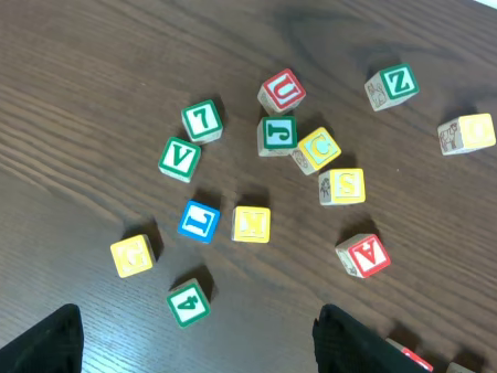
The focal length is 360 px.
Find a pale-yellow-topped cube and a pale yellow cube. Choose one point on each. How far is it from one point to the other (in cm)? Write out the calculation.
Pale-yellow-topped cube: at (133, 257), depth ≈ 31.0 cm
Pale yellow cube: at (341, 182), depth ≈ 31.6 cm
Offset in the image plane ≈ 19.4 cm
Depth offset = 31.6 - 31.0 = 0.6 cm
Total distance = sqrt(offset in the image plane^2 + depth offset^2) = sqrt(19.4^2 + 0.6^2) = 19.4 cm
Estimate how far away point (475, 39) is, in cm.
35.9
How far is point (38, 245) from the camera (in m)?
0.341
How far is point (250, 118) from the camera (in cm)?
35.2
